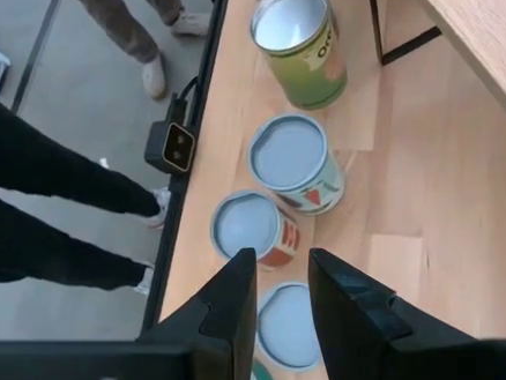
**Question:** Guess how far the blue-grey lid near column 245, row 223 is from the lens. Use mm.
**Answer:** 317 mm

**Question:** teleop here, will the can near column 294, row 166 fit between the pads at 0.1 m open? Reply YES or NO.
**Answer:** YES

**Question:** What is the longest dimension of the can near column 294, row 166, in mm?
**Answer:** 96 mm

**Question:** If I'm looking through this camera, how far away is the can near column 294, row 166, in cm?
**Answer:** 28.8 cm

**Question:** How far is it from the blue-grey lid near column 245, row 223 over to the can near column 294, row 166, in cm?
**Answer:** 6.6 cm

